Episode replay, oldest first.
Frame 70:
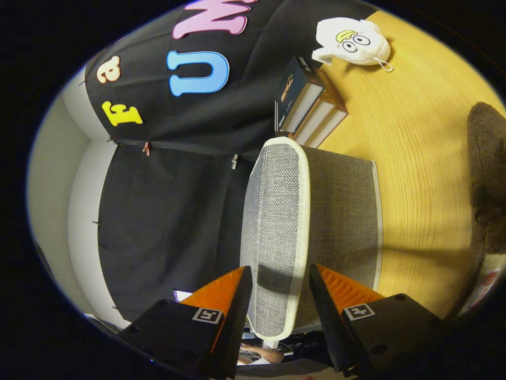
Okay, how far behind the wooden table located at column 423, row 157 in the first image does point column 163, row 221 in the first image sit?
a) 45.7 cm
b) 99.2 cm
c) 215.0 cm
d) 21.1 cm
b
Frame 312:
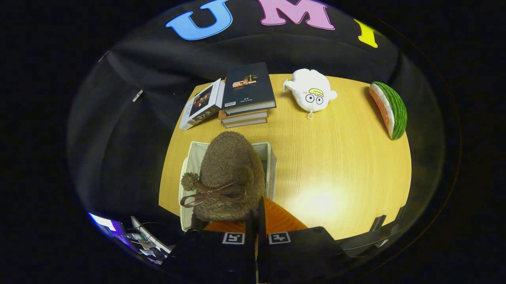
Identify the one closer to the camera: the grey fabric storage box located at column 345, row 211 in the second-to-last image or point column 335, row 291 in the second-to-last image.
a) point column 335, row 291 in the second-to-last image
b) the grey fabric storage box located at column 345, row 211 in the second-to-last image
a
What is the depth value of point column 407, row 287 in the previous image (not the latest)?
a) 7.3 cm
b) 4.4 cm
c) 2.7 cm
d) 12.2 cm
d
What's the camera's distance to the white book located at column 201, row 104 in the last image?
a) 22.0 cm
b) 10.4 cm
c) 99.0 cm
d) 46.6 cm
d
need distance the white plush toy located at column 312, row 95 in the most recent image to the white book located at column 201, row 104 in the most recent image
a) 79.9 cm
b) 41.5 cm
b
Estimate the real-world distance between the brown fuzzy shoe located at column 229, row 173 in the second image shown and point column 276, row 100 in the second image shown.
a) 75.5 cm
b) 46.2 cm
b
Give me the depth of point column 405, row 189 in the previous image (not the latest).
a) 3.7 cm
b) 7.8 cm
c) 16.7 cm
c
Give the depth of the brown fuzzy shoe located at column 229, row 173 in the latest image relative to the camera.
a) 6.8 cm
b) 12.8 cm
b
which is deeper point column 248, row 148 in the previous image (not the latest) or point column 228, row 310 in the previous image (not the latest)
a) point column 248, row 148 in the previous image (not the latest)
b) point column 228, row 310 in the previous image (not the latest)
a
